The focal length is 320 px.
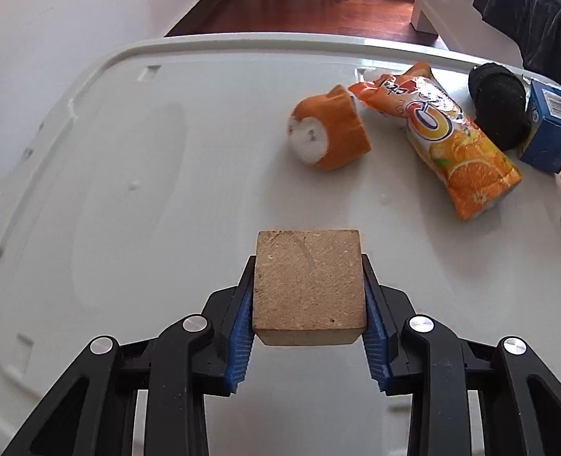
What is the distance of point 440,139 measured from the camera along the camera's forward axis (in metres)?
0.184

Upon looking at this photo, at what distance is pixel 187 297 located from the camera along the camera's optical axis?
0.167 meters

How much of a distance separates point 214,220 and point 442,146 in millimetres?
155

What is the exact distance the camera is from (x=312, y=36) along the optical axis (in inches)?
11.85

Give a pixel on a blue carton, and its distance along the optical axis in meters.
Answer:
(553,125), 0.169 meters

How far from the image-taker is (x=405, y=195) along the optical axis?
0.199 meters

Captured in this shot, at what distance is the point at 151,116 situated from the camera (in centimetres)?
24.7

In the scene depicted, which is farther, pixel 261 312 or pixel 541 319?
pixel 541 319

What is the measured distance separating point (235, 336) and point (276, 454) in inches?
3.46

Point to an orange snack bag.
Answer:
(452, 142)

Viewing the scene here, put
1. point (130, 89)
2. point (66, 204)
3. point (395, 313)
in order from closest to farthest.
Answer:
point (395, 313) → point (66, 204) → point (130, 89)

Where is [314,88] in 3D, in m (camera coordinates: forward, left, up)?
(0.259, -0.029, 0.122)

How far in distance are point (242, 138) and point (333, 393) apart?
18.1 centimetres

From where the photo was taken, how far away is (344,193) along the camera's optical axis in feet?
0.659

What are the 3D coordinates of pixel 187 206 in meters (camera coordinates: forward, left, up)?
(0.198, 0.060, 0.013)

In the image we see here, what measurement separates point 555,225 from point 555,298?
0.065m

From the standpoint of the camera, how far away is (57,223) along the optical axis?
191 mm

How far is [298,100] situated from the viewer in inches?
9.88

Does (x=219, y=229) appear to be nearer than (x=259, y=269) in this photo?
No

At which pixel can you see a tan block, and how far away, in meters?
(310,285), 0.098 meters
